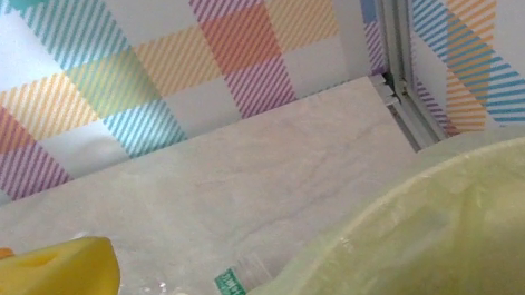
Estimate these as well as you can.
To bring the jaws onto the small green-capped bottle at x=231, y=286 vertically in the wrist view, the gripper should travel 0.282 m down.
In the photo, the small green-capped bottle at x=231, y=286 is found to the left of the gripper.
Relative to my fingers, the pale yellow-green bin at x=444, y=225 is on my right.
